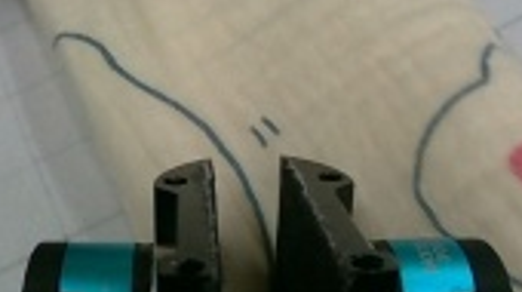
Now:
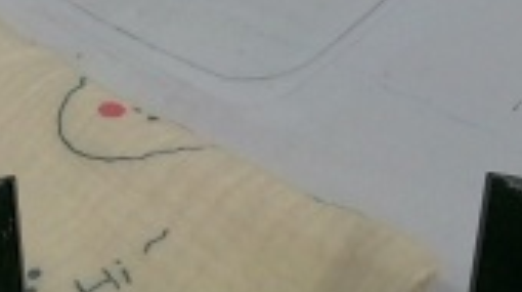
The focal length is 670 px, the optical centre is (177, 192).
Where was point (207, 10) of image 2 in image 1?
out of view
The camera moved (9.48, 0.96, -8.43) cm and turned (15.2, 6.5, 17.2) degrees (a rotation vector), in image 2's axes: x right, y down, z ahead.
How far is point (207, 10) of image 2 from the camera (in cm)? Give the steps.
In image 1: out of view, so can't triangulate
Depth by eye ~ 24.5 cm
